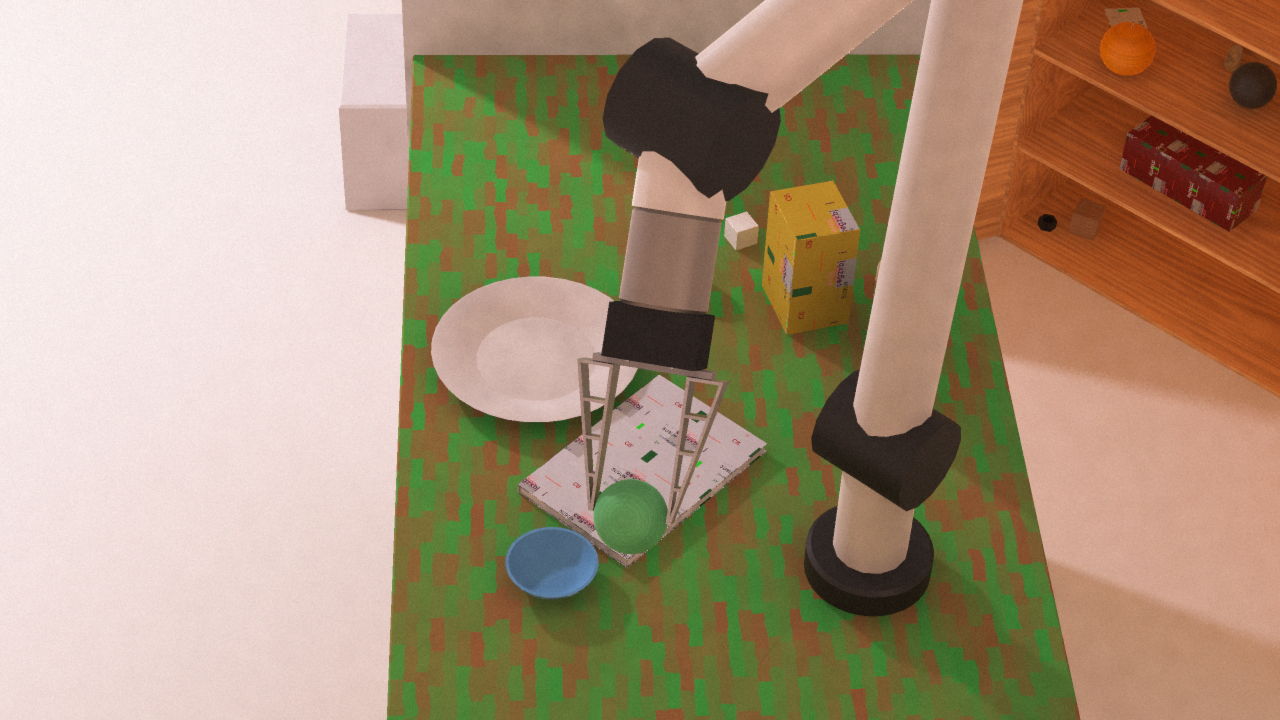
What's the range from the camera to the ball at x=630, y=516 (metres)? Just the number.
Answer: 1.80
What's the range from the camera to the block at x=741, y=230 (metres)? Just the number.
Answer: 2.57
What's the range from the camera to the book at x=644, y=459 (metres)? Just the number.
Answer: 2.34
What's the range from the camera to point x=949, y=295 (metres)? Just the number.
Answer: 2.00
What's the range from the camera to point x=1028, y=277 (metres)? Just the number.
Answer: 3.74
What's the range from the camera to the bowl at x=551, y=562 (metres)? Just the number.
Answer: 2.25
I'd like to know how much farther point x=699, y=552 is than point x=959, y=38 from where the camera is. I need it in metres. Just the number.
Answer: 0.44
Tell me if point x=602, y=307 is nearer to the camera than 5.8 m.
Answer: Yep.
